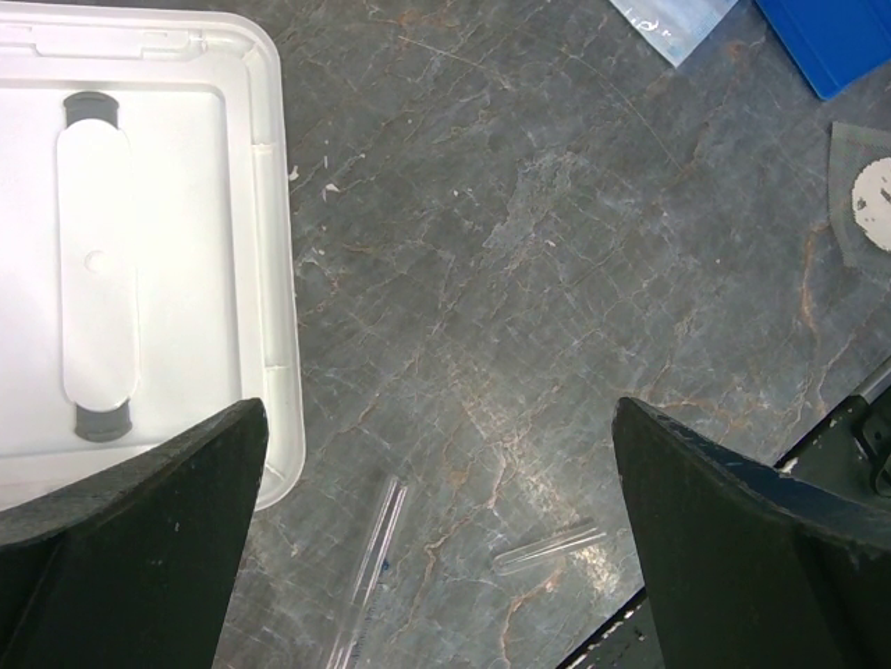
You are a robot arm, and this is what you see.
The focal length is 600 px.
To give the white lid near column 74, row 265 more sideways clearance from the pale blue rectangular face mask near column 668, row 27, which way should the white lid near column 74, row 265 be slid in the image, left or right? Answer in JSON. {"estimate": "left"}
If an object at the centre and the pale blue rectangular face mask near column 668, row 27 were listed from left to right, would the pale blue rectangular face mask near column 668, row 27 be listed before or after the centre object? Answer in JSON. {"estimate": "after"}
